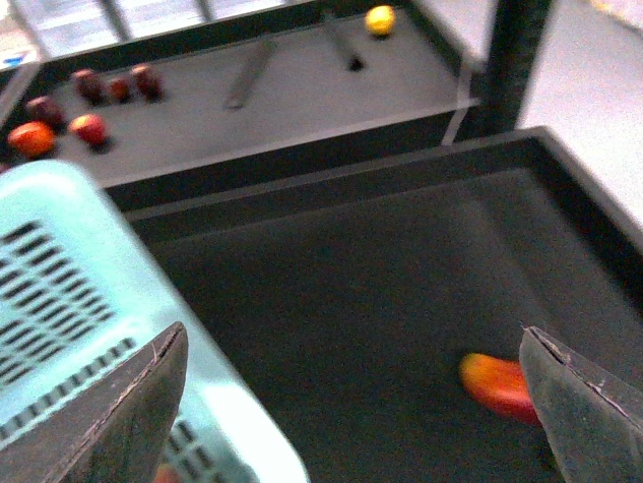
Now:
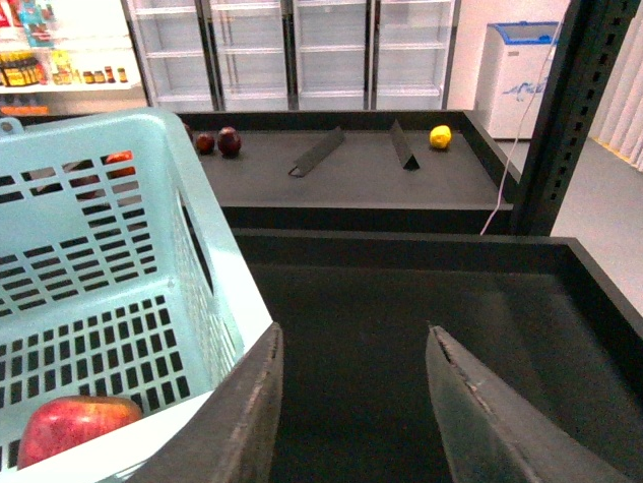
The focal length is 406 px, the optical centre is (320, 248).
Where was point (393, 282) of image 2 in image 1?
[368, 216]
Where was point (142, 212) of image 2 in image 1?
[77, 271]
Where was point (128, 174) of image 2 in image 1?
[43, 242]
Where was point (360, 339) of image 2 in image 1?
[349, 290]
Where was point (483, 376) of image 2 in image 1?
on the gripper
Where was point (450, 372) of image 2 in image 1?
on the gripper
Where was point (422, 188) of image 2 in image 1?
[374, 93]
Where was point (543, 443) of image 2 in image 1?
on the gripper
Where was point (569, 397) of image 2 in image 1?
[560, 302]
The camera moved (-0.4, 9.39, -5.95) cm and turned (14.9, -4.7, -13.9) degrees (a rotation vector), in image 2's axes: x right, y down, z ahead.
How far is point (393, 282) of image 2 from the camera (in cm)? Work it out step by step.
In image 1: (368, 216)
Lens distortion: small
Corrected for the turn = (368, 216) rotated by (-14.9, 4.7, 13.9) degrees = (397, 339)
Shift in y = 339 - 282 = 57 px
Pixels from centre = 339 - 248 = 91 px
Depth = (focal length × move down - pixels from centre × move ahead) / shift = (406 × 9.39 - 91 × (-5.95)) / 57 = (3812.34 - (-541.45)) / 57 = 4353.79 / 57 = 76.4 cm
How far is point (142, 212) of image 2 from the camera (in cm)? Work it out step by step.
In image 1: (77, 271)
Lens distortion: small
Corrected for the turn = (77, 271) rotated by (-14.9, 4.7, 13.9) degrees = (103, 321)
Shift in y = 321 - 212 = 109 px
Pixels from centre = 321 - 248 = 73 px
Depth = (focal length × move down - pixels from centre × move ahead) / shift = (406 × 9.39 - 73 × (-5.95)) / 109 = (3812.34 - (-434.35)) / 109 = 4246.69 / 109 = 39.0 cm
